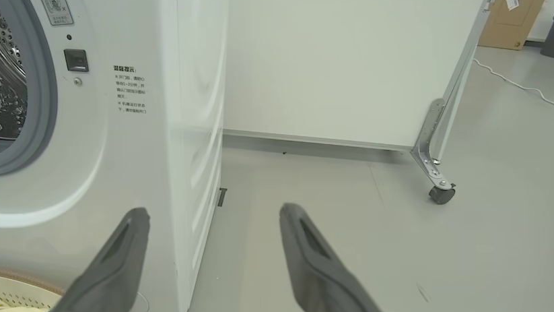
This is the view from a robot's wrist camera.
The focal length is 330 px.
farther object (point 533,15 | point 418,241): Point 533,15.
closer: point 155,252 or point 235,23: Point 155,252.
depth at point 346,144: 1.09 m.
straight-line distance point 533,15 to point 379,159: 2.36 m.
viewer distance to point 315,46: 0.93 m.
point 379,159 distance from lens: 1.15 m.
